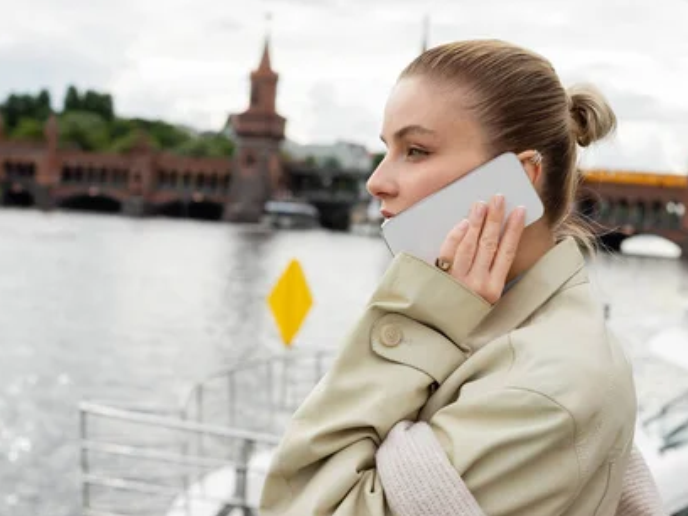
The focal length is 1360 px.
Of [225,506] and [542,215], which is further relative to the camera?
[225,506]

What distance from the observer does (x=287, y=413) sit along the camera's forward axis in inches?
413

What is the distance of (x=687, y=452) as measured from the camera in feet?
14.8

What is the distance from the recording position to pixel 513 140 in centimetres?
153

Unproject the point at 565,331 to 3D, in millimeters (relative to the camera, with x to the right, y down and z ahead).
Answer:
(236, 78, 1442)

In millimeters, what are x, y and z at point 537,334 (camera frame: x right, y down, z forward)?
(205, 82, 1440)

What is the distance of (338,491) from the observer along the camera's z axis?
1384 millimetres

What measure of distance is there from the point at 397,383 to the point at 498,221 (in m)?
0.21

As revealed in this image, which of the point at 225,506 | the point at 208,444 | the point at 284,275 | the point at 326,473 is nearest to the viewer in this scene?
the point at 326,473

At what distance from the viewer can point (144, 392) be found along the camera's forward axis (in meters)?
23.1

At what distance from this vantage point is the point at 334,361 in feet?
4.73

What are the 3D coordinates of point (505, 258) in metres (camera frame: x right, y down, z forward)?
(0.17, 0.00, 1.47)

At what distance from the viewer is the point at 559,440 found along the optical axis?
4.43 feet

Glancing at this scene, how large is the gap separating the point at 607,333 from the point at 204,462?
5.52 m

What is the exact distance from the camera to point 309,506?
1390mm

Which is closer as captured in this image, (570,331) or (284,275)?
(570,331)

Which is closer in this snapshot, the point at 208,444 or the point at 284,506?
the point at 284,506

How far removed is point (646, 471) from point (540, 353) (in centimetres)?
38

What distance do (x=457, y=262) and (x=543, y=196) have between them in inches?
7.4

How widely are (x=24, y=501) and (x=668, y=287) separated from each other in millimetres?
54920

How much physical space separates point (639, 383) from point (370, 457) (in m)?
18.2

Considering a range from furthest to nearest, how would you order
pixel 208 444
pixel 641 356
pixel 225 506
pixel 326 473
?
pixel 641 356 > pixel 208 444 > pixel 225 506 > pixel 326 473

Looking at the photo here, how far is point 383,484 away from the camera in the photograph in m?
1.38
